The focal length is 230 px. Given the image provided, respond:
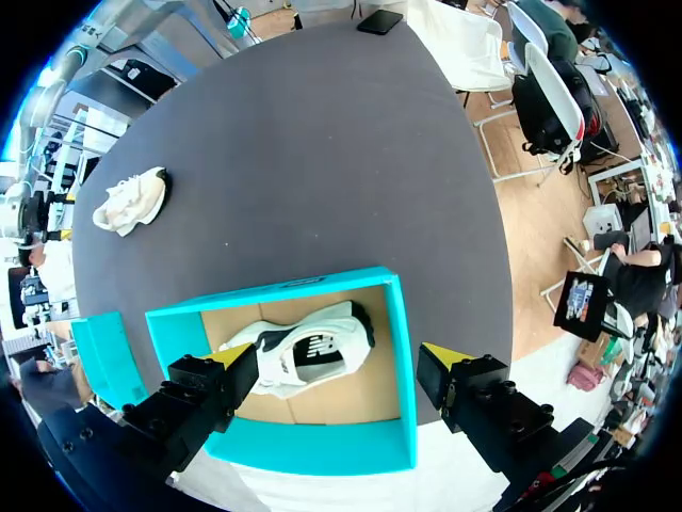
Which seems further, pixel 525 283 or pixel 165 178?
pixel 525 283

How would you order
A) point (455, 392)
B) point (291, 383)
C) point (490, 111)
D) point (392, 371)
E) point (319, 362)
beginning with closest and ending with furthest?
point (455, 392) → point (291, 383) → point (319, 362) → point (392, 371) → point (490, 111)

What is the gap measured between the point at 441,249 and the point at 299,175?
0.264 meters

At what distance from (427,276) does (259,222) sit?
0.967ft

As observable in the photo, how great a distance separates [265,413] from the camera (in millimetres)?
374

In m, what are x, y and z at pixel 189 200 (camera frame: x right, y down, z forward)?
(-0.316, -0.130, 0.387)

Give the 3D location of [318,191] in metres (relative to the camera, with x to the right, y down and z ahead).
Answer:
(-0.034, -0.114, 0.356)

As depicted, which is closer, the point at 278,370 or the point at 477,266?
the point at 278,370

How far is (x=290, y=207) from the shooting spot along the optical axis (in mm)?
362

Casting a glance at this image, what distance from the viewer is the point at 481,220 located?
326 millimetres

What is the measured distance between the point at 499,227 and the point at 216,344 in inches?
22.63

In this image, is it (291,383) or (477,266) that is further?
(477,266)

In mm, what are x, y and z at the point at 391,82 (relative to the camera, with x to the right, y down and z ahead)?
(104, -353, 333)

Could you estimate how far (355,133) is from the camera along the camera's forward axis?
34.5 cm

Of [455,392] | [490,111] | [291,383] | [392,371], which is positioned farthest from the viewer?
[490,111]

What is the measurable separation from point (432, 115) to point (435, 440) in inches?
25.74

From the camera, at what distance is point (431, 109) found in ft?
1.073

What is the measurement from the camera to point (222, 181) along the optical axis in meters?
0.376

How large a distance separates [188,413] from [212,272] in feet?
1.285

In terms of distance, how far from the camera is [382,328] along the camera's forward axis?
1.130 ft

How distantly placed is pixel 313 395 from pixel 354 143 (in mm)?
452

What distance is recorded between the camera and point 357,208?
0.349 meters

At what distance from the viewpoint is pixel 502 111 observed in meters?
0.952
